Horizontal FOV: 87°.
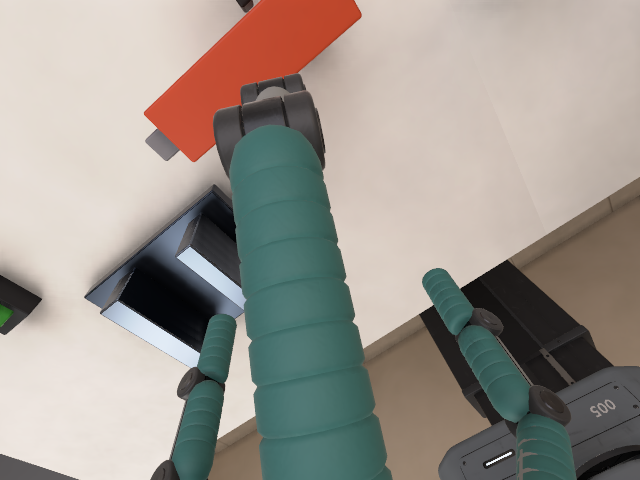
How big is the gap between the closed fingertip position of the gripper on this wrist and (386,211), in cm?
24.1

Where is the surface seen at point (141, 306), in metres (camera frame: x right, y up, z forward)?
(-0.180, -0.067, 0.340)

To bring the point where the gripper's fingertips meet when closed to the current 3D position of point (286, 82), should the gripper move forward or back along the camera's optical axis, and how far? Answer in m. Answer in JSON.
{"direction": "back", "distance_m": 0.083}

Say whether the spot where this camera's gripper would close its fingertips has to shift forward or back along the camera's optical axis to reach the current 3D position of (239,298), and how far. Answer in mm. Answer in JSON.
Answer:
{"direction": "forward", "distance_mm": 152}

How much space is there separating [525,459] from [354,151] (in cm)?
30.2

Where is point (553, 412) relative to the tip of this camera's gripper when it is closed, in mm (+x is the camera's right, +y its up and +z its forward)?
(84, -56, -58)

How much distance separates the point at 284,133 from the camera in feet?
0.176

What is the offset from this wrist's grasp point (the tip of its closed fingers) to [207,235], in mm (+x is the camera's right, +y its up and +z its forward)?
(-107, 9, 150)

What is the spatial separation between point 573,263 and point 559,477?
1.834 m

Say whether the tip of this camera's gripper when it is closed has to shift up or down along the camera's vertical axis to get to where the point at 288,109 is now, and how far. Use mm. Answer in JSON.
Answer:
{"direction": "up", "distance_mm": 27}

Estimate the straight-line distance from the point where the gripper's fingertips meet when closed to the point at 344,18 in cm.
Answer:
14.9

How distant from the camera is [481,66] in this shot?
1.092 ft

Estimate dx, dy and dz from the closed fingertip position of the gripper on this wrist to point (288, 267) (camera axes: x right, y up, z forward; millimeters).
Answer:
(-2, 1, -131)

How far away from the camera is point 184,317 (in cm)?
38.2

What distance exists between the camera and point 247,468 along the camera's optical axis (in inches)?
75.61

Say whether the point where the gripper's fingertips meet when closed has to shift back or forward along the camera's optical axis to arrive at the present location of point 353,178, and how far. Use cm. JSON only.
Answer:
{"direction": "forward", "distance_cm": 19.7}

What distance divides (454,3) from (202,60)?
237mm

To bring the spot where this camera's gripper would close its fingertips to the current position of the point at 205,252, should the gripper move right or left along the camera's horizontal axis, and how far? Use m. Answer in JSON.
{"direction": "left", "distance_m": 0.101}

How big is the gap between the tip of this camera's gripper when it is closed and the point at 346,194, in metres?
0.216

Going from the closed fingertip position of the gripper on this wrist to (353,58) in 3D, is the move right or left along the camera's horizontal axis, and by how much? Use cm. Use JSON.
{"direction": "right", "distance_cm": 3.3}
